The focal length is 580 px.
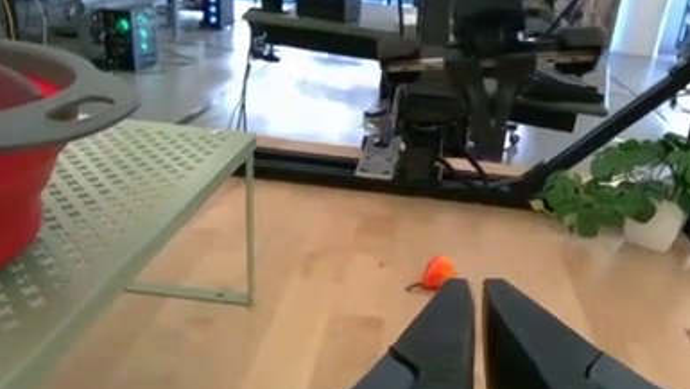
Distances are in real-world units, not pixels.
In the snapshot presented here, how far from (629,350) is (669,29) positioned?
4701 mm

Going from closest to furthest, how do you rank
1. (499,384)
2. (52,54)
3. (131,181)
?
1. (499,384)
2. (52,54)
3. (131,181)

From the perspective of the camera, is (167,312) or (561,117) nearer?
(167,312)

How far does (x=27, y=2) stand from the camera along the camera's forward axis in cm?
417.8

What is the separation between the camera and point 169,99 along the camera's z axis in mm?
3840

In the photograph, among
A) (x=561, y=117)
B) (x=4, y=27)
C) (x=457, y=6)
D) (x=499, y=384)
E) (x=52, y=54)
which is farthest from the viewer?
(x=4, y=27)

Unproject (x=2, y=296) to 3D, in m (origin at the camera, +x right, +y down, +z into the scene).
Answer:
(-0.138, 0.042, 0.253)

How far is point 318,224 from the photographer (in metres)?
0.682

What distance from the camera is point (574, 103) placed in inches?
42.49

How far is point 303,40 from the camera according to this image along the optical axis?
1.274 m

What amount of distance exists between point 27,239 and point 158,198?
0.295 feet

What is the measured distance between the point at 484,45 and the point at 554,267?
11.12 inches

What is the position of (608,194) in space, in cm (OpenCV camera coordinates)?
(31.2, 0.0, 65.4)

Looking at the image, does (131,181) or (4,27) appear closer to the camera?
(131,181)

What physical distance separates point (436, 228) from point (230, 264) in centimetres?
24.4

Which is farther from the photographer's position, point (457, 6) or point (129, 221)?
point (457, 6)

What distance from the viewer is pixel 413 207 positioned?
74.2 cm

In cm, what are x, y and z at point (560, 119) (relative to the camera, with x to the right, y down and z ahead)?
(42.4, -14.9, 110.2)

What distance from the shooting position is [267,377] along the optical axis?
439 millimetres

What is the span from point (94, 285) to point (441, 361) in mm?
226

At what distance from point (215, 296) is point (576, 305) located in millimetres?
340

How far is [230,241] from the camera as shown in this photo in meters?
0.634

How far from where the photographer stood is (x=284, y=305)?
52.7cm
